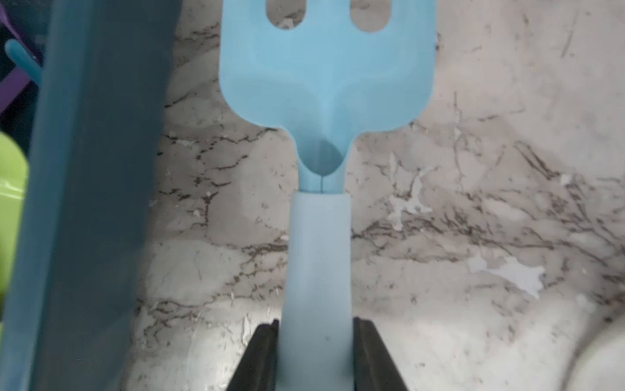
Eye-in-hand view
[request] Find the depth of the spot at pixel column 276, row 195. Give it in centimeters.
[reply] About 12.9 centimeters.
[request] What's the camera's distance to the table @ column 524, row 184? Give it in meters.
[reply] About 0.130 meters.
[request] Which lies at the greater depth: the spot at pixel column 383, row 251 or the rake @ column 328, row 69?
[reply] The spot at pixel column 383, row 251.
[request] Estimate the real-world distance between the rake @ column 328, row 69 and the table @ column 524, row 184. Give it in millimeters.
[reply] About 100 millimeters.
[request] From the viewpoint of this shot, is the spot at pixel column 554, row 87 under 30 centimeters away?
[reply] Yep.
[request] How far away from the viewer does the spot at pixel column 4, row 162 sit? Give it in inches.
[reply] About 3.3 inches.
